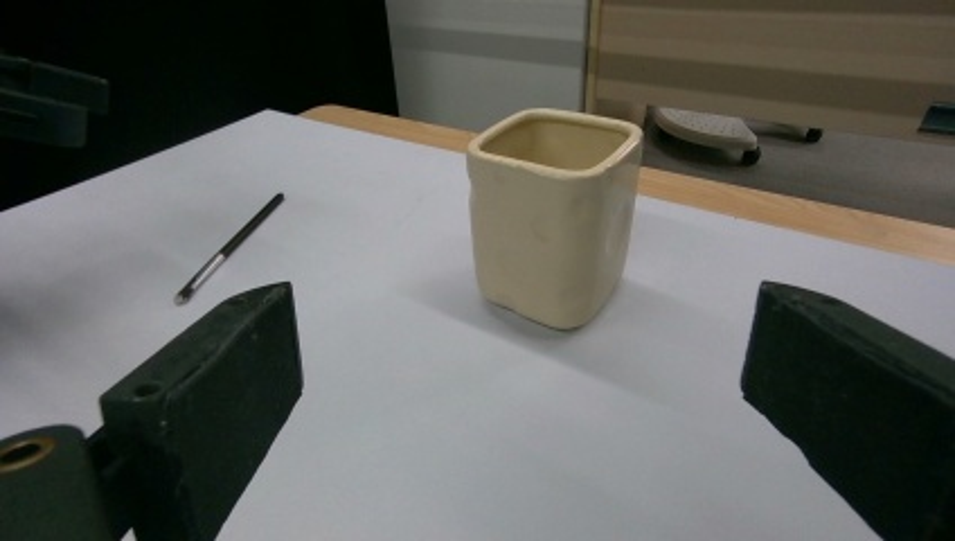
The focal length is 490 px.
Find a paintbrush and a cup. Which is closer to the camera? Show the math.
Paintbrush: at (233, 246), depth ~ 39.9 cm
Cup: at (552, 213), depth ~ 24.4 cm
Compare the depths: 24.4 < 39.9
Answer: cup
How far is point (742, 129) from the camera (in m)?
1.733
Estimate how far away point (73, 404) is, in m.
0.278
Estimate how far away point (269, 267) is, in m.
0.376
